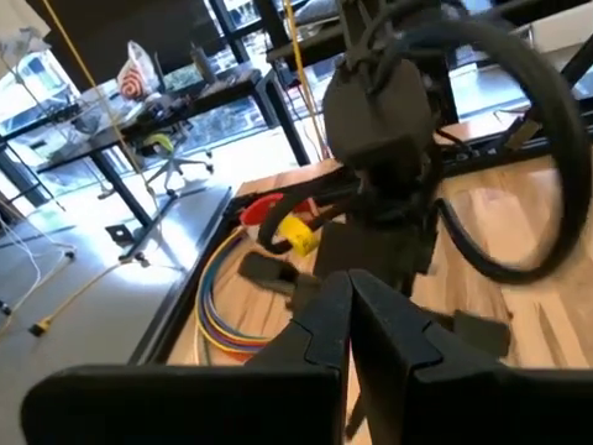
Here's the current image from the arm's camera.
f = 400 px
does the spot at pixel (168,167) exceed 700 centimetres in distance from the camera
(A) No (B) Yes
(A)

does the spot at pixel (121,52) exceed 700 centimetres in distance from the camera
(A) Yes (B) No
(B)

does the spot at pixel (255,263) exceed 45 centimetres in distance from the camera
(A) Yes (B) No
(B)

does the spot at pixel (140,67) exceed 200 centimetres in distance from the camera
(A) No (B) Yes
(B)

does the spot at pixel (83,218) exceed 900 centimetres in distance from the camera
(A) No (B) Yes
(A)

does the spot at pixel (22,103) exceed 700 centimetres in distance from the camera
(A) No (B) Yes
(A)

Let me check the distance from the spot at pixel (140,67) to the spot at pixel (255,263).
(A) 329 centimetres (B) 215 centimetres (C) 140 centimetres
(A)

